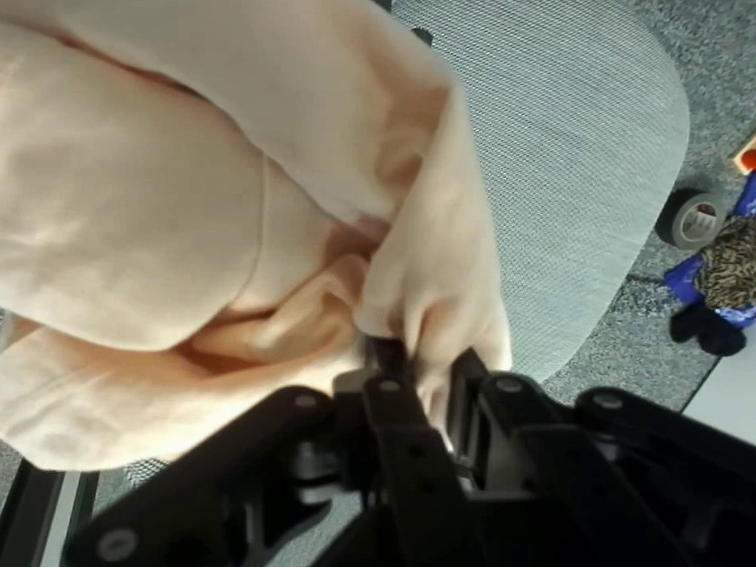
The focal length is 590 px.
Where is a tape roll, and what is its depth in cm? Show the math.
Pixel: (693, 219)
Edge pixels: (681, 248), (700, 190)
Size in the image = sqrt((700 - 681)^2 + (248 - 190)^2) = 61 px
Physical size: about 13.6 cm
Depth = focal length * physical size / size in the image = 590 * 13.6 / 61 = 131.5 cm
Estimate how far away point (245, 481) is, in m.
0.098
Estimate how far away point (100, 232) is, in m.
0.159
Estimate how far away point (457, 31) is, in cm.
55.0
